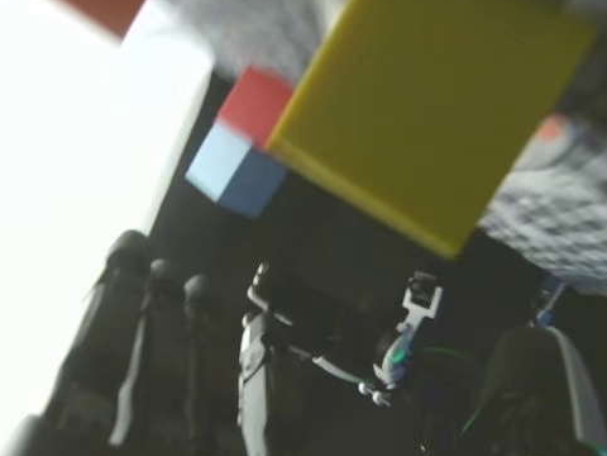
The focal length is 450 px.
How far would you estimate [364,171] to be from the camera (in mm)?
98

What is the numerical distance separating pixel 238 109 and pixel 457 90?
1.002 ft

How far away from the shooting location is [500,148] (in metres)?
0.09

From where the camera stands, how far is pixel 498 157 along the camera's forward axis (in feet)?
0.30

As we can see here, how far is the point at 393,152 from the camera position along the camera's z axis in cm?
9.6

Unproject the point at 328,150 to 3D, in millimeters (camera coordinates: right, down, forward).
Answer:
(5, -17, 99)

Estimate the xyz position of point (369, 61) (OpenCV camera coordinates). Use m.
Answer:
(0.014, -0.036, 0.096)

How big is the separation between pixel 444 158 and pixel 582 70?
0.03 m

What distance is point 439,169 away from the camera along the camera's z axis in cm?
9.4

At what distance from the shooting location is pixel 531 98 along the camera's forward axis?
88 millimetres

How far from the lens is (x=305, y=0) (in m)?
0.15

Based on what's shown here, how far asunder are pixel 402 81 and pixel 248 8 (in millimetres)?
135

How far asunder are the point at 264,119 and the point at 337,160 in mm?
282

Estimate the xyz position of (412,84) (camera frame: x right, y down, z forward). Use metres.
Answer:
(0.023, -0.030, 0.094)

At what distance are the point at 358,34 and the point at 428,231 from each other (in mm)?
45

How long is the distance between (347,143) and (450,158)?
2.2 cm

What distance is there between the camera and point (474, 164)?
3.61 inches

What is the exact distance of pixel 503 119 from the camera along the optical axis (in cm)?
9.0
